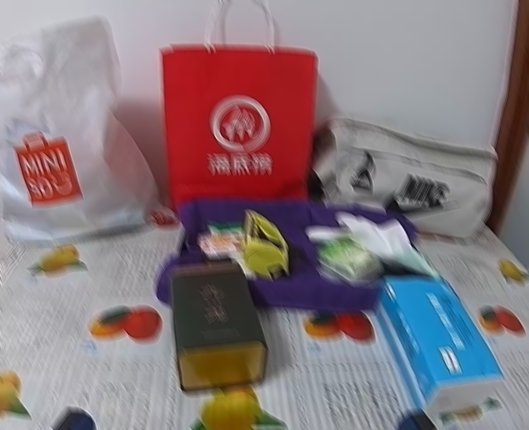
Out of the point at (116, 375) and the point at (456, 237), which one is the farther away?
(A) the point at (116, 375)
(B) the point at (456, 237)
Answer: (B) the point at (456, 237)
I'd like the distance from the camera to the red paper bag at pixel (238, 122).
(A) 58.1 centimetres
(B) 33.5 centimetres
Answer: (A) 58.1 centimetres
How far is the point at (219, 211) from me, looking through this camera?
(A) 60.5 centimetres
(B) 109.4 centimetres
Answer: (A) 60.5 centimetres
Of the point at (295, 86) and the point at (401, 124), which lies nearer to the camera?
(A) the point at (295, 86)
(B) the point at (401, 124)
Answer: (A) the point at (295, 86)
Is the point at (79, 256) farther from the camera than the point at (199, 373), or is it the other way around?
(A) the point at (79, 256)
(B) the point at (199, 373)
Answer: (A) the point at (79, 256)
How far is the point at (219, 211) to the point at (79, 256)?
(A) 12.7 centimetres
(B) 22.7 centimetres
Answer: (B) 22.7 centimetres
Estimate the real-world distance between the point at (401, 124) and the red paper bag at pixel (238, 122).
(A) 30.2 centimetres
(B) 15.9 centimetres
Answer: (A) 30.2 centimetres
